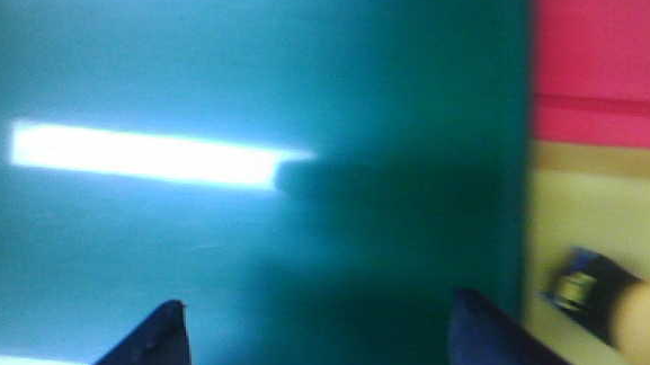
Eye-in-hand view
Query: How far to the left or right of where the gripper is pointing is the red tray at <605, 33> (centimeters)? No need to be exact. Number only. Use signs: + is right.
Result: +13
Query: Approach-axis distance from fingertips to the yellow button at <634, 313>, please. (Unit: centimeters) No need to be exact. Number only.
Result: 6
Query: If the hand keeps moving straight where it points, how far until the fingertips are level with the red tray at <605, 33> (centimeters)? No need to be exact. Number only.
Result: 17
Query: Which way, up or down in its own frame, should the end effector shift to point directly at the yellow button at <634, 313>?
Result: down
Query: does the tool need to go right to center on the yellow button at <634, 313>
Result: yes
